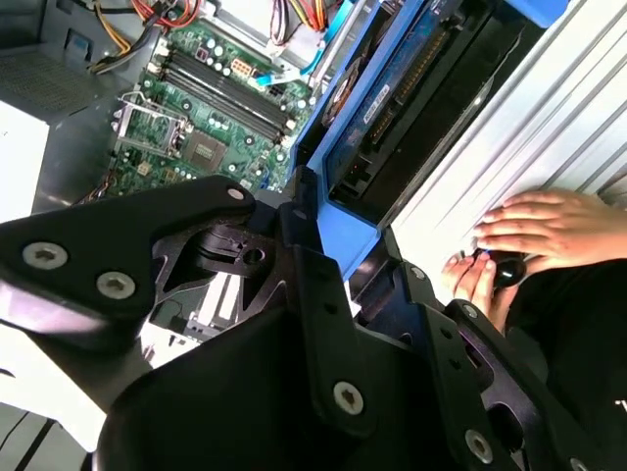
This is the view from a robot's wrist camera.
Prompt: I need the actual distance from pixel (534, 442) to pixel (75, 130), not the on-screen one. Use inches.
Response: Roughly 14.9 in in a straight line.

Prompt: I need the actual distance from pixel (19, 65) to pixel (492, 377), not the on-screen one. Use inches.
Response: Roughly 16.4 in in a straight line.

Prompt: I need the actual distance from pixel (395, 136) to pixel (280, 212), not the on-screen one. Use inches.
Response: Roughly 2.0 in in a straight line.

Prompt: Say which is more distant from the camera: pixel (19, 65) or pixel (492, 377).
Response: Pixel (19, 65) is farther.

